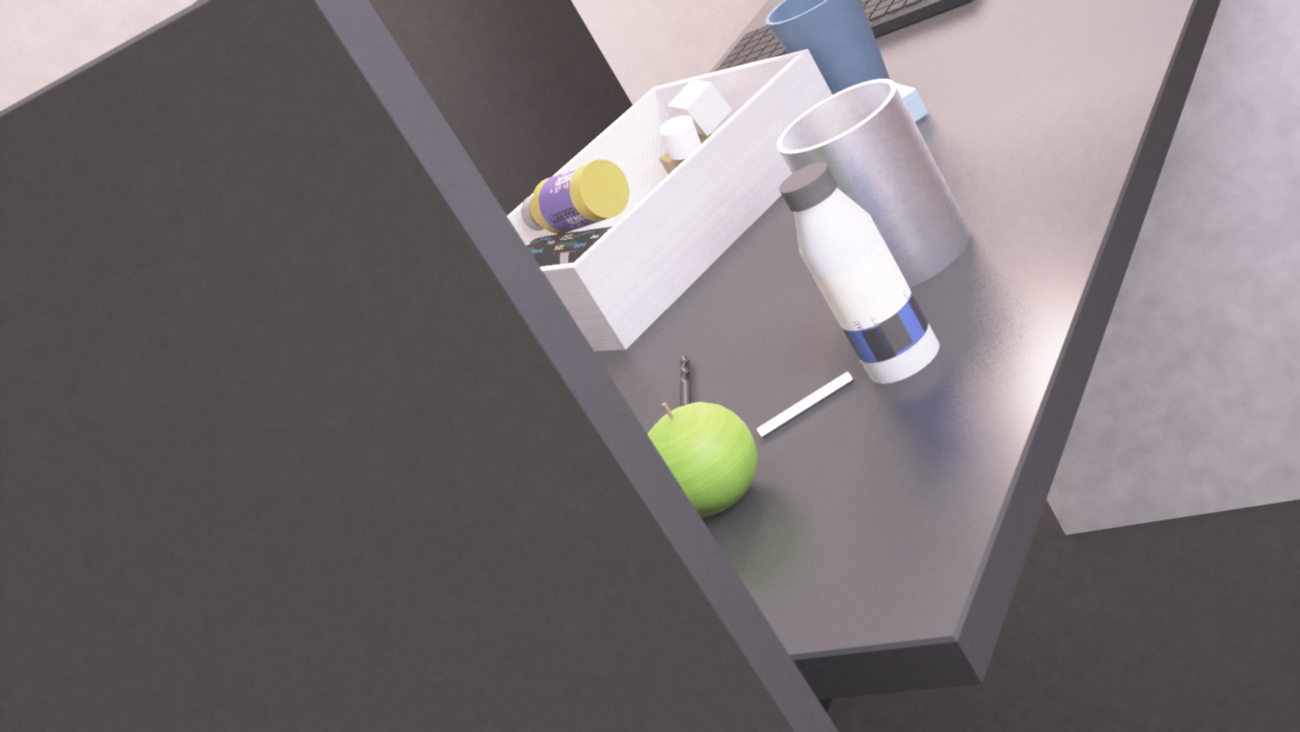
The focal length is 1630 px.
| nearest pick (point (553, 254), point (1120, 360)) | Point (553, 254). |
| nearest pick (point (810, 191), the block @ (701, 106)) | Point (810, 191). |
| further back: point (899, 322) or point (816, 50) | Point (816, 50). |
| point (481, 64) depth (from camera) | 6.2 ft. |
